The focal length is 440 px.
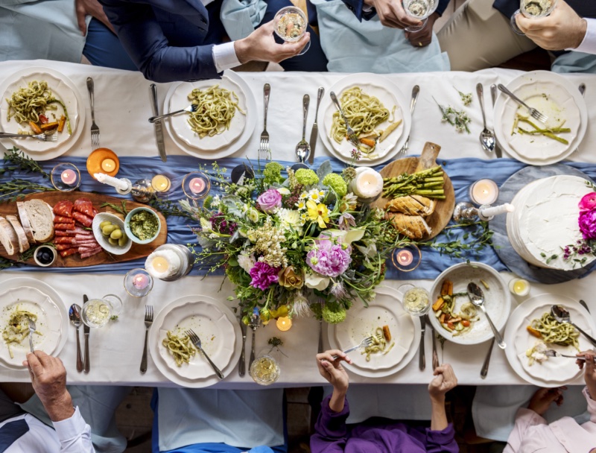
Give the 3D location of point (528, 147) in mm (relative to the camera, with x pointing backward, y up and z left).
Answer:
(-1867, 333, -976)

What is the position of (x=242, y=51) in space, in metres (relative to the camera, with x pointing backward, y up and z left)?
(-1.70, 0.67, 0.21)

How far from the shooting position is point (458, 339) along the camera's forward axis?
1.79 metres

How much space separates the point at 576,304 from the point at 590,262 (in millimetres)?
196

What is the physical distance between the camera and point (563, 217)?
5.59ft

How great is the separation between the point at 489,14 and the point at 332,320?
71.5 inches

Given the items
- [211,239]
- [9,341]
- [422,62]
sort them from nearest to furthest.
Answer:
[211,239]
[9,341]
[422,62]

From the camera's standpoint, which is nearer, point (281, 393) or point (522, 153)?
point (522, 153)

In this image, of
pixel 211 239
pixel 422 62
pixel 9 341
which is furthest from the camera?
pixel 422 62

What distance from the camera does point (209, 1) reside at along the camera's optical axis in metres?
2.18

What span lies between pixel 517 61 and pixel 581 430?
207 cm

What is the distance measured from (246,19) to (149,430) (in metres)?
2.51

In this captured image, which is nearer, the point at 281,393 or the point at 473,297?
the point at 473,297

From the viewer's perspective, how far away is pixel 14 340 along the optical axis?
5.90ft

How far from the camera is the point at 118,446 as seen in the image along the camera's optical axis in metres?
2.26

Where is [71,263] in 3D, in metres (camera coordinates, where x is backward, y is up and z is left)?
(-1.84, -0.15, 0.94)

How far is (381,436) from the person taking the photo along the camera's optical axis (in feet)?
6.47

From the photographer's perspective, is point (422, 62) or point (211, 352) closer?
point (211, 352)

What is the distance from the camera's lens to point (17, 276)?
6.05 feet

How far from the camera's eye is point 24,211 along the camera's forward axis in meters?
1.75

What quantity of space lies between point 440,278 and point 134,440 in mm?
2107

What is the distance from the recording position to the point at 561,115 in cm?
187

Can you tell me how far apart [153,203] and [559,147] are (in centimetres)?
173
